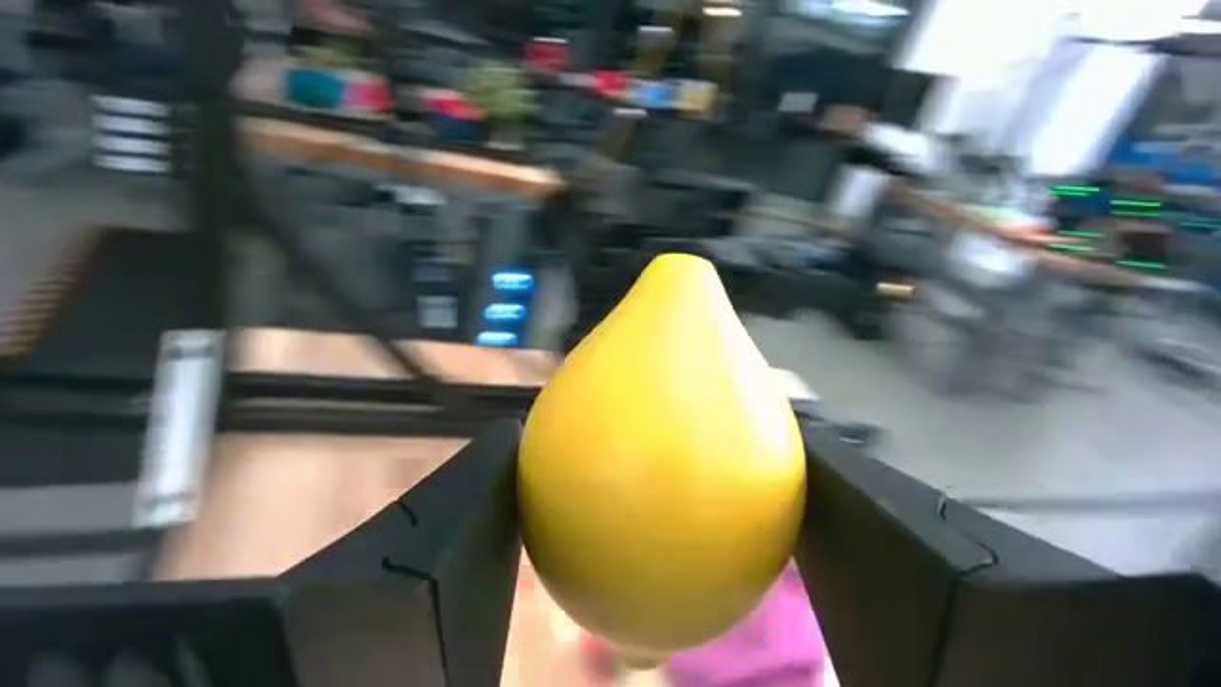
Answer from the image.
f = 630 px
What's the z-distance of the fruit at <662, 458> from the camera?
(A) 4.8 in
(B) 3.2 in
B

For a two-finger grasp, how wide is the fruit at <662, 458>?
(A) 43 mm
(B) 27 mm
A

